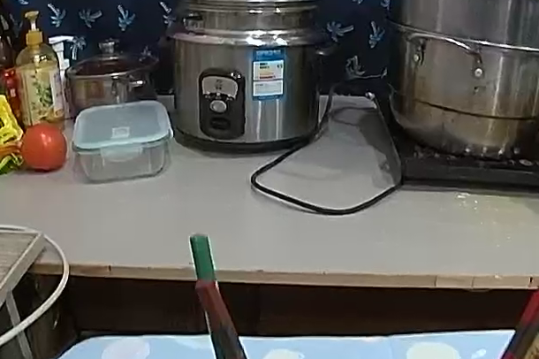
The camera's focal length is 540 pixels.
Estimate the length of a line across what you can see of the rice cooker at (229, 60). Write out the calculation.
Actual span ~ 22.7 cm
Edge pixels: (172, 59), (318, 64)
Apparent span = sqrt((318 - 172)**2 + (64 - 59)**2) = 146 px
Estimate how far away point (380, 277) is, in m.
0.579
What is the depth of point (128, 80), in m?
0.939
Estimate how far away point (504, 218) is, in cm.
69.8
